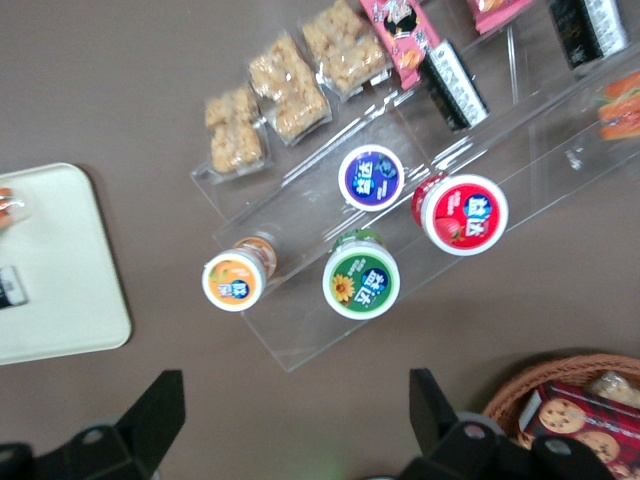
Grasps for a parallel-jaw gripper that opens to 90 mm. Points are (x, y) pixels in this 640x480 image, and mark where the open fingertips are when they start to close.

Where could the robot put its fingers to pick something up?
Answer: [[213, 246], [272, 304]]

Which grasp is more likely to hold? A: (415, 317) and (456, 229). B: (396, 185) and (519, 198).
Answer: B

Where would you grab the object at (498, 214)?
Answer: [[431, 256], [479, 163]]

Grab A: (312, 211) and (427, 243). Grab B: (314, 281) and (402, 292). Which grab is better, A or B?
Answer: B

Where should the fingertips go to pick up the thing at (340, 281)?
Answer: [[311, 273], [409, 270]]

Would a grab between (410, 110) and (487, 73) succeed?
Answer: Yes

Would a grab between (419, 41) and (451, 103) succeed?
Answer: No

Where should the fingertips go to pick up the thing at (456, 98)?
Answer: [[426, 49], [479, 127]]

